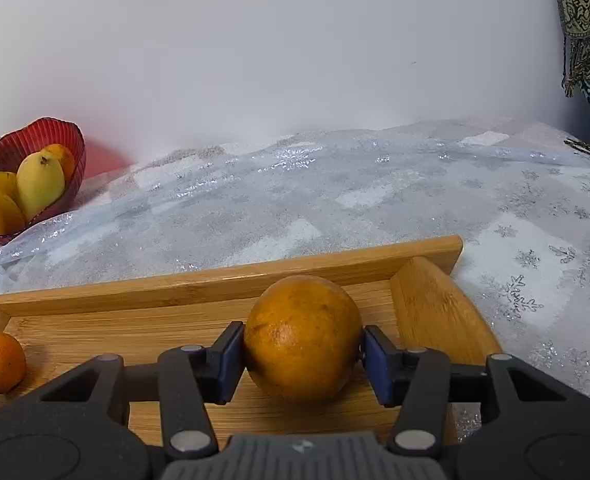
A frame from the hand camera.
Of the spot at <13, 139> and the spot at <477, 15>, the one nearer the lens is the spot at <477, 15>.
From the spot at <292, 114> to the spot at <315, 10> it is 14.9 centimetres.
The distance from the camera to the spot at <429, 0> is 40.4 centimetres.
The distance from the camera to the spot at <462, 166> comes out to 32.2 centimetres.
The scene depth at the spot at <292, 114> is 51.7 centimetres.
The estimated depth of the spot at <315, 10> from the camera is 42.9 centimetres.
